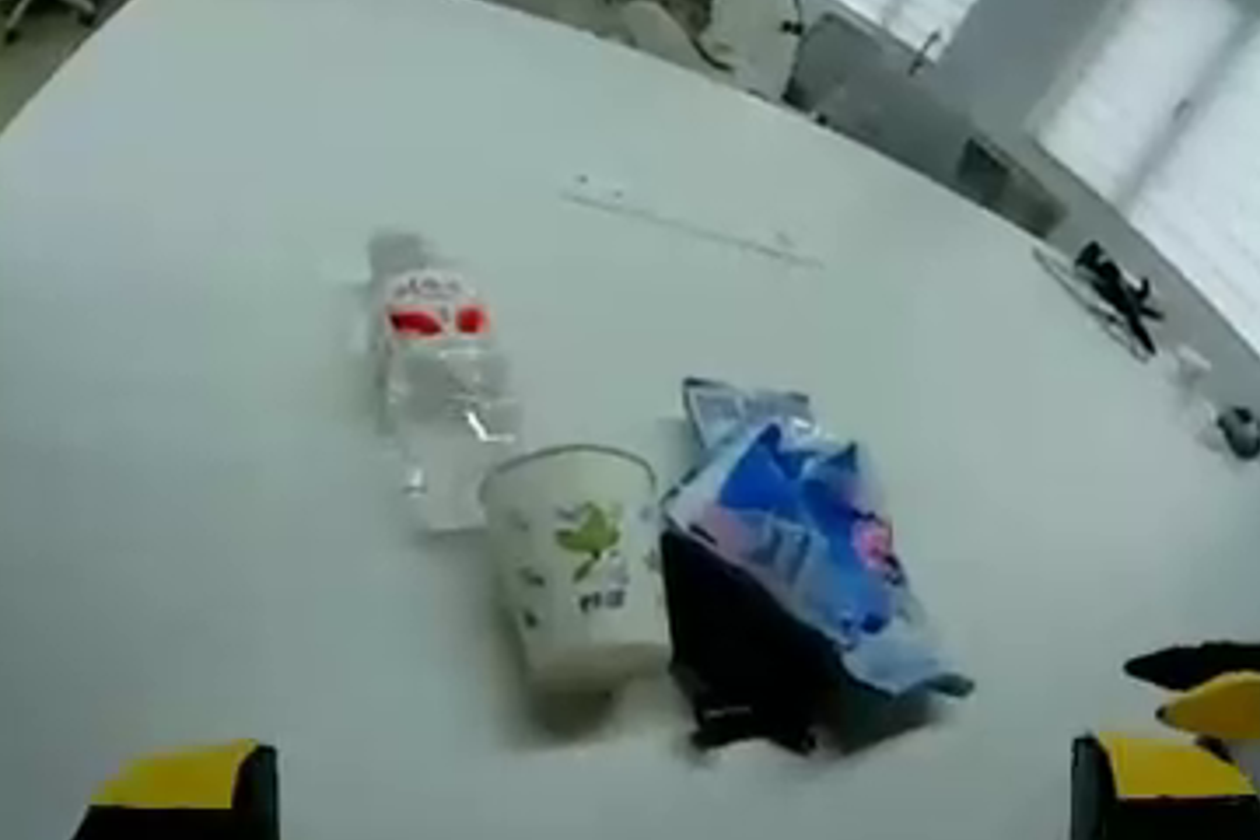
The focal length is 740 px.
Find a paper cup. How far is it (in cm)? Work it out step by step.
Location: (568, 509)
Edges: (501, 580), (657, 556)
Apparent size = √((657 − 501)² + (580 − 556)²) = 158 px
Actual size ≈ 5.8 cm
Depth = focal length × actual size ÷ apparent size = 740 × 5.8 ÷ 158 = 27.2 cm
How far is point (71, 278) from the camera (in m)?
0.288
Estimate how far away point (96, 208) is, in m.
0.327
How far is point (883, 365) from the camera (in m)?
0.649
